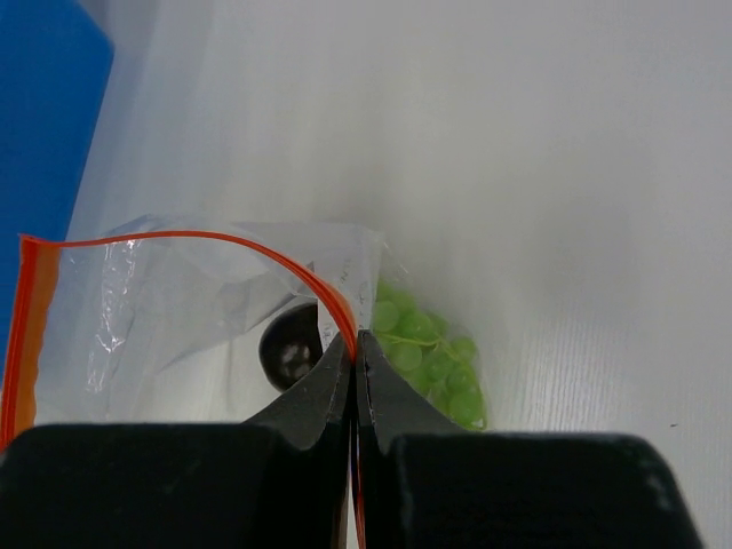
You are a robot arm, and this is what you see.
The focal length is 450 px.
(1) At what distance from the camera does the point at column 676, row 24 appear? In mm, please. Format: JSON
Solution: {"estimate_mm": 321}
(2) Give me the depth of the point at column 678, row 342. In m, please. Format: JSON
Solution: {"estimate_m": 0.293}
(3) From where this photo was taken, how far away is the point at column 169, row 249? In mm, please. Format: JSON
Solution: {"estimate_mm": 363}
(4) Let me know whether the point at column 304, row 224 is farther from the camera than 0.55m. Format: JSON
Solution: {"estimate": false}
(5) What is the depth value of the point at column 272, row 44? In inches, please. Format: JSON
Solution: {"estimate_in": 15.1}
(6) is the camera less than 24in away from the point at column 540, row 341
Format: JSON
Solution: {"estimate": true}
